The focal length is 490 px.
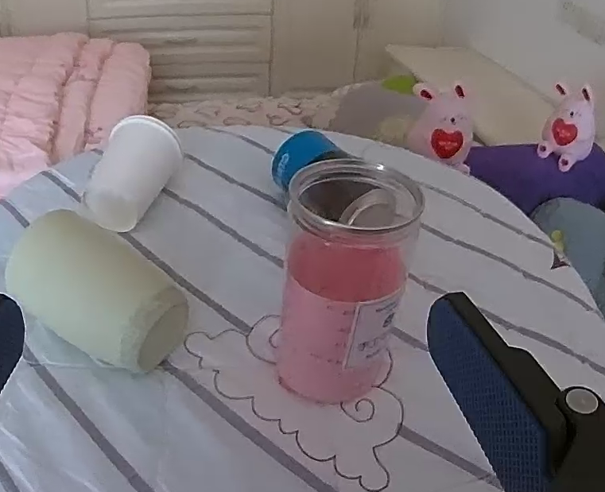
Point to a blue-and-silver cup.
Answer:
(300, 160)

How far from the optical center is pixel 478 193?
49.5 cm

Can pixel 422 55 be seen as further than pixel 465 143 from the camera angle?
Yes

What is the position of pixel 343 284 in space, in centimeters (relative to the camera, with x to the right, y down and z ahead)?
(2.0, 1.9, 23.6)

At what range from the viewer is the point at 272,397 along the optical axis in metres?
0.29

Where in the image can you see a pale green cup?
(93, 289)

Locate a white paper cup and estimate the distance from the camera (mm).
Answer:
[131,184], 380 mm

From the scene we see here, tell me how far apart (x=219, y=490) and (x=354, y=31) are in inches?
83.10

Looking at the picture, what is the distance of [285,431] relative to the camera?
10.72 inches

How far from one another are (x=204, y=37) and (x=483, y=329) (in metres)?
2.07

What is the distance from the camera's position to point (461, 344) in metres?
0.10

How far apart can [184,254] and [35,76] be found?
1.00 m

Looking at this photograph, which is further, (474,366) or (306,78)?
(306,78)

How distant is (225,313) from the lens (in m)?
0.34

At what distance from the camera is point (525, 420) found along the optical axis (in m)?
0.08

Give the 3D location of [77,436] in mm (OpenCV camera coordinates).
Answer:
(-121, 114, 244)

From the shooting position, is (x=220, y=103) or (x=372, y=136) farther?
(x=220, y=103)

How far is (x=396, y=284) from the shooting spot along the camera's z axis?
24.8 centimetres

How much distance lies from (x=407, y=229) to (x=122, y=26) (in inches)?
78.03

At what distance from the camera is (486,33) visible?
5.610ft
